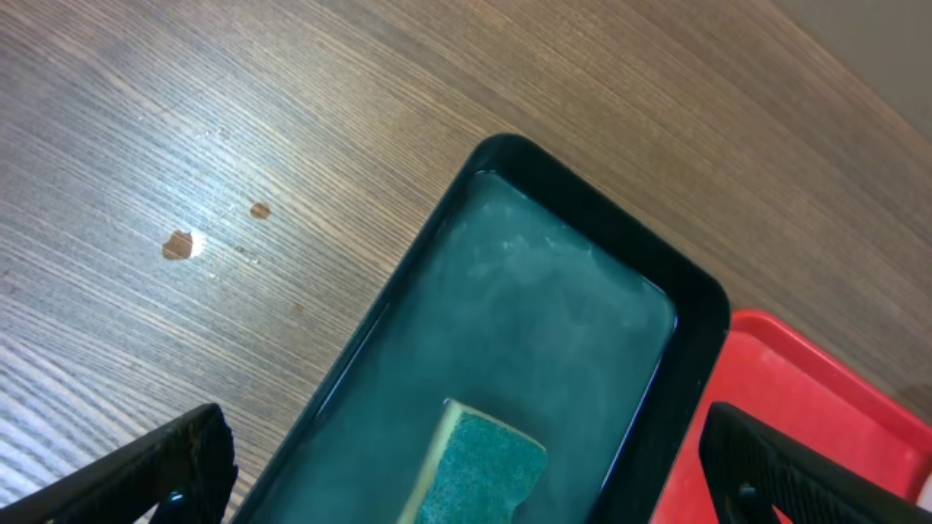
How far apart sideways are the gripper tips and the tray at column 778, row 377, and in what direction? Right 220 mm.
How far apart sideways are the gripper tips and the green sponge at column 484, row 466, and in what direction? Right 9 mm.
Vertically, in the tool's frame, how far is it from the tool tip's line to the green sponge at column 484, row 466? Down 127 mm.
Project the fingertip-to-green sponge at column 484, row 466 vector onto the approach axis: how long is it? 99 mm.
